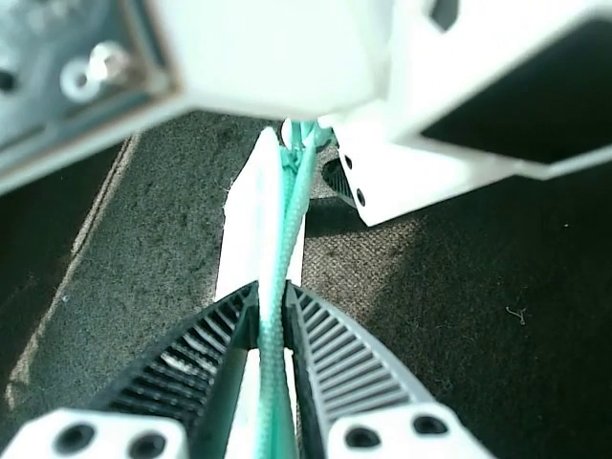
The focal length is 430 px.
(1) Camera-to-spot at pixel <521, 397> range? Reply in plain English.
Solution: I'd say 157 millimetres.
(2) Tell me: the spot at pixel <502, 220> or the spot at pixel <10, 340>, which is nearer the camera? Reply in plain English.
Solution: That's the spot at pixel <502, 220>.
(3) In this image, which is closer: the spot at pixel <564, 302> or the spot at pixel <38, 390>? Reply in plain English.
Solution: The spot at pixel <564, 302>.
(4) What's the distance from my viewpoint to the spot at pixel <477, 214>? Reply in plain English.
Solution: Roughly 171 millimetres from the viewpoint.
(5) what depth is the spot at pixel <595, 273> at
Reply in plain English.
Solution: Maybe 155 millimetres.
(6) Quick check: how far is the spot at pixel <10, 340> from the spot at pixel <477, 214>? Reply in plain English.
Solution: About 270 millimetres apart.
